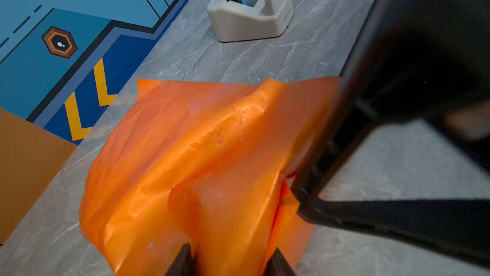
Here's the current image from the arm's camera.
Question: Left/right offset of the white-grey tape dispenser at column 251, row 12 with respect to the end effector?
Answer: right: 1.3 inches

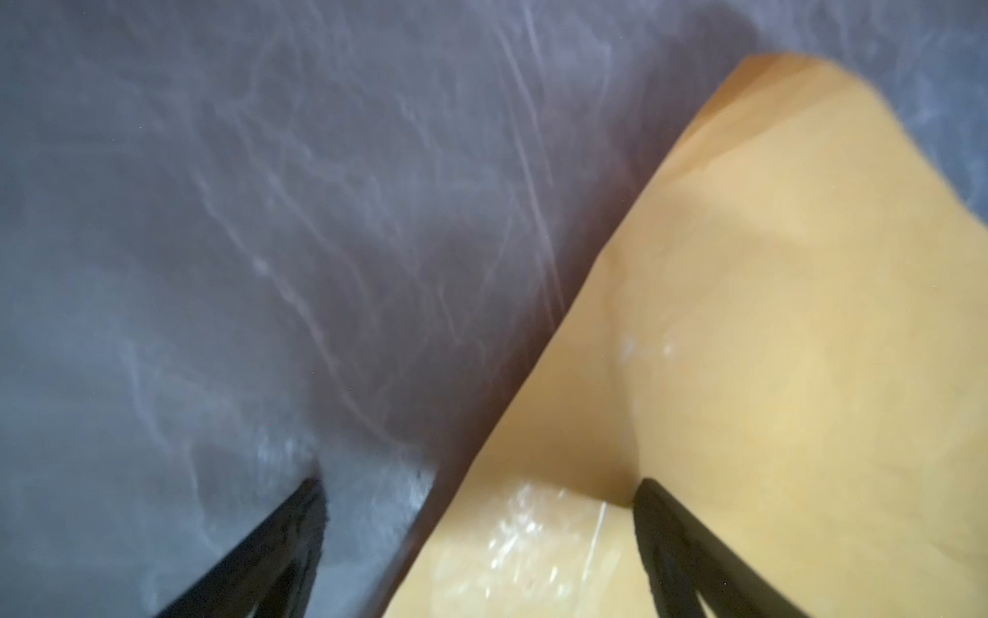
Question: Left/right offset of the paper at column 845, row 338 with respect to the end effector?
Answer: right: 4.2 inches

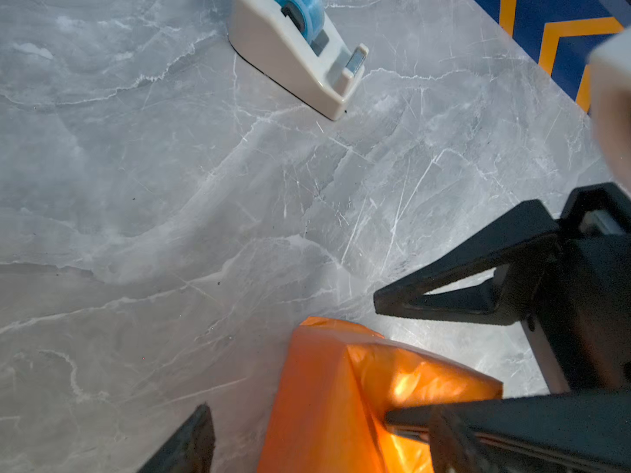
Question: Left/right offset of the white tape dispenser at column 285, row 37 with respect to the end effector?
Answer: left: 1.0 inches

